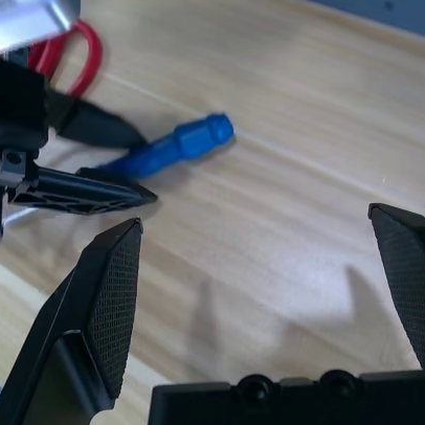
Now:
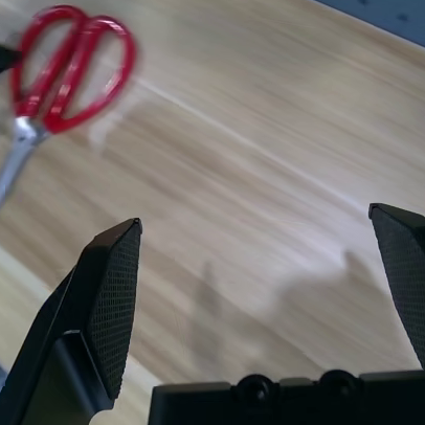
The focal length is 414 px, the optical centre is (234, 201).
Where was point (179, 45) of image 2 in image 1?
[144, 40]
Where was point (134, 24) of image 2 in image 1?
[100, 25]
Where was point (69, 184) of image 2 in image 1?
hidden
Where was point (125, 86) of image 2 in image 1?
[93, 80]
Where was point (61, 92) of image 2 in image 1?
hidden
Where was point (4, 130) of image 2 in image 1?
out of view
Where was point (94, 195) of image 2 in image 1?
hidden
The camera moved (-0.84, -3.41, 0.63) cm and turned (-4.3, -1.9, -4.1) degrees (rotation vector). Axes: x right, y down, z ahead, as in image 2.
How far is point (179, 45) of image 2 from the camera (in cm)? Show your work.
Same point in image 1: (144, 40)
Lens distortion: small
With the camera's turn undone = (144, 40) rotated by (4.3, 1.9, 4.1) degrees = (169, -2)
Parallax in y = -2 − 45 = -47 px
Pixels from centre = -2 − 201 = -203 px
Depth = (focal length × move down − pixels from centre × move ahead) / parallax = (414 × (-3.41) − (-203) × 0.63) / (-47) = (-1411.74 − (-127.89)) / (-47) = -1283.85 / (-47) = 27.3 cm
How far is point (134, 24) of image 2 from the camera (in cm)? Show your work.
Same point in image 1: (100, 25)
Lens distortion: small
With the camera's turn undone = (100, 25) rotated by (4.3, 1.9, 4.1) degrees = (125, -20)
Parallax in y = -20 − 24 = -44 px
Pixels from centre = -20 − 201 = -221 px
Depth = (focal length × move down − pixels from centre × move ahead) / parallax = (414 × (-3.41) − (-221) × 0.63) / (-44) = (-1411.74 − (-139.23)) / (-44) = -1272.51 / (-44) = 28.9 cm
